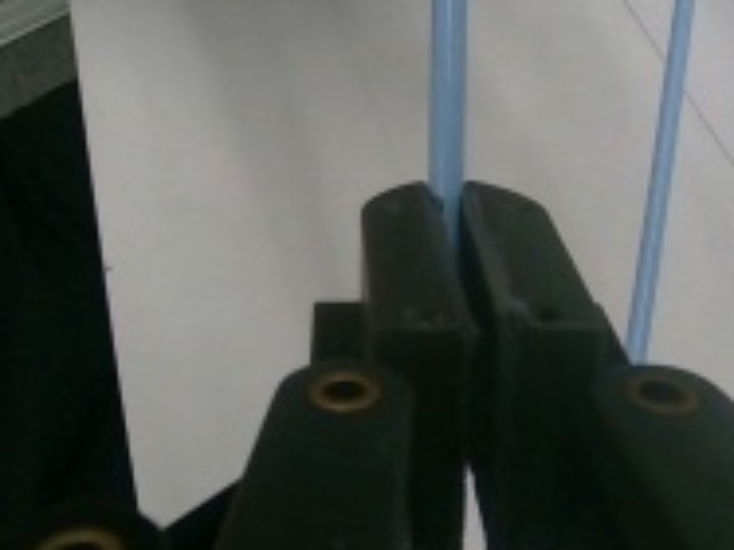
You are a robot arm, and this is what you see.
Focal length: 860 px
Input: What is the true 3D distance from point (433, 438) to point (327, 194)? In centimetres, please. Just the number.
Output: 21
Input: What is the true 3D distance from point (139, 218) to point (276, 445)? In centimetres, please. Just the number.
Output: 25
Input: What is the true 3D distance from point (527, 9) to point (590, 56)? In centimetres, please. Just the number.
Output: 3
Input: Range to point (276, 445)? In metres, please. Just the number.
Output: 0.06
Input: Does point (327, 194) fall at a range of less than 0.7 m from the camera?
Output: Yes.
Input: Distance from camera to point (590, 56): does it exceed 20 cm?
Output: Yes.
